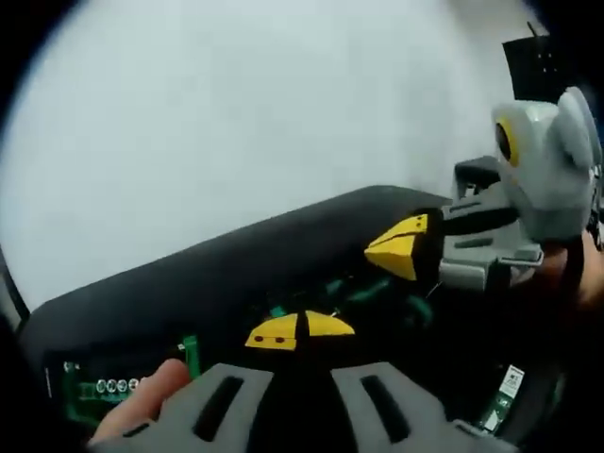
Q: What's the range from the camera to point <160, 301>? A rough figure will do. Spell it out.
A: Sixteen centimetres.
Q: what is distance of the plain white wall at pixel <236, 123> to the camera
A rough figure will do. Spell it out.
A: Thirty-two centimetres.
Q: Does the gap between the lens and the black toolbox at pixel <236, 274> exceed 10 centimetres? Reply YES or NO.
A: YES.
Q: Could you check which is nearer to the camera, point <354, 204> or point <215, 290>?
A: Point <215, 290>.
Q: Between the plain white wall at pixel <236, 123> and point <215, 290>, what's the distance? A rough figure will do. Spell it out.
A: Twenty-nine centimetres.
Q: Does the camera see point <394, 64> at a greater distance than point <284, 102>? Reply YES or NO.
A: YES.
